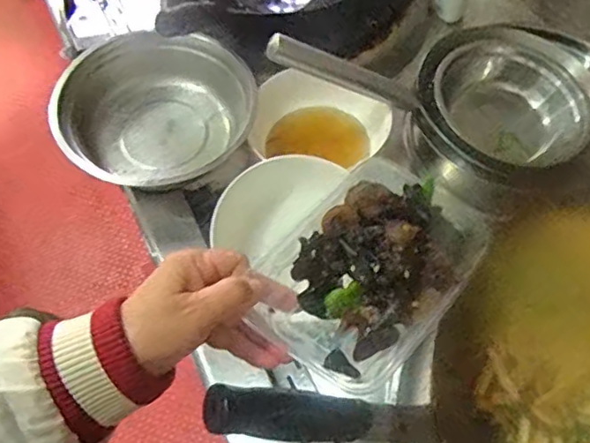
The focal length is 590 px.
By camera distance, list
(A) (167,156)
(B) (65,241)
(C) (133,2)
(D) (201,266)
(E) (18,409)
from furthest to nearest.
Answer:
(B) (65,241)
(C) (133,2)
(A) (167,156)
(D) (201,266)
(E) (18,409)

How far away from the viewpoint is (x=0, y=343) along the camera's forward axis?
35.1cm

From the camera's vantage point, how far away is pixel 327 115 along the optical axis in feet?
2.778

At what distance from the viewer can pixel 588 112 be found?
0.800 meters

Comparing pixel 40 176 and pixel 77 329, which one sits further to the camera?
pixel 40 176

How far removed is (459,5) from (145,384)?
0.845 metres

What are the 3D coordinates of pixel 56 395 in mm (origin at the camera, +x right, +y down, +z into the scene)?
(-138, 100, 341)

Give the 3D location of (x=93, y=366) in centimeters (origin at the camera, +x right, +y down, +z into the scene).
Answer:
(-12.3, 8.9, 36.2)

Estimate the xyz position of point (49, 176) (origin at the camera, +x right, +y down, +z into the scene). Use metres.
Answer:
(-0.771, -0.140, 1.859)

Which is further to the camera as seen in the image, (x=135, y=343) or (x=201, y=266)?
(x=201, y=266)

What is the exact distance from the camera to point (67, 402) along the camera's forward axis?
345mm

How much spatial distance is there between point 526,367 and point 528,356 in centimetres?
1.2

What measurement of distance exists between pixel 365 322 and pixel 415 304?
0.036 m

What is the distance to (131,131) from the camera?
0.857 m

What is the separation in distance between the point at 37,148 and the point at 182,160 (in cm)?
127.1

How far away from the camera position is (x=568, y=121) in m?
0.810

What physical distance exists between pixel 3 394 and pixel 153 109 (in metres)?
0.599

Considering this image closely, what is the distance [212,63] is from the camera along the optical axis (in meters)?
0.868

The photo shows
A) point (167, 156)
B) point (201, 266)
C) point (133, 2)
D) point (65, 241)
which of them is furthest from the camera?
point (65, 241)

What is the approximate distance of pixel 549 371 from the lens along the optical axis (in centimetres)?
56.5

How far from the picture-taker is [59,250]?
5.891ft

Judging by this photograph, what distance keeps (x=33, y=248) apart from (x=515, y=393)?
5.319ft

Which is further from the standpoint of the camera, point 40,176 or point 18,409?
point 40,176
